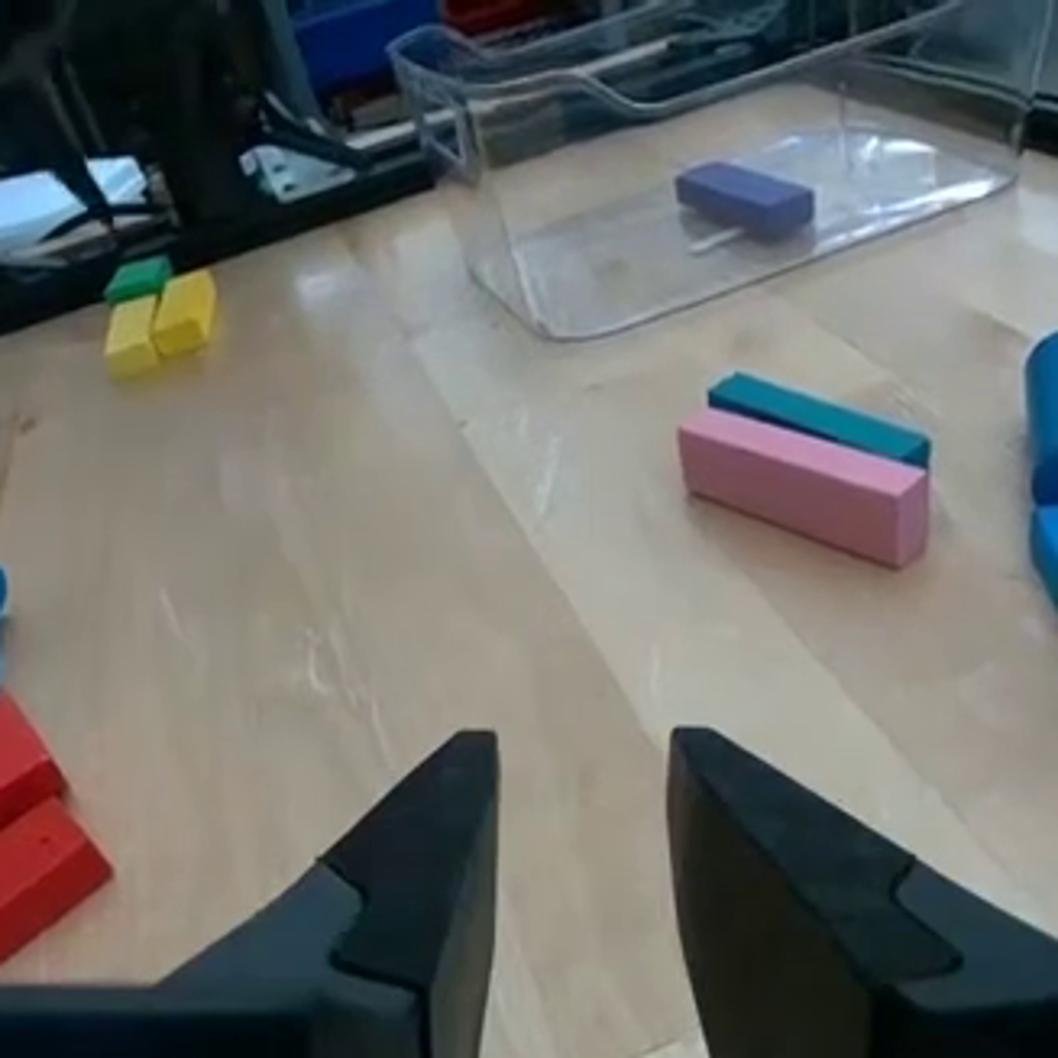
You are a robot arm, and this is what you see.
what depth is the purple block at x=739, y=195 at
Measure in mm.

Approximately 423 mm

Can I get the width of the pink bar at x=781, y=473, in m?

Approximately 0.025 m

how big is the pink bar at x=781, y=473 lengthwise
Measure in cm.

Approximately 7.5 cm

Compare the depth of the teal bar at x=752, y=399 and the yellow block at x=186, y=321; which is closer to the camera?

The teal bar

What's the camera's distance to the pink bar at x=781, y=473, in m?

Approximately 0.295 m

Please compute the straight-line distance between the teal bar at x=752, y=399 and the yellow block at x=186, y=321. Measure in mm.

Approximately 316 mm

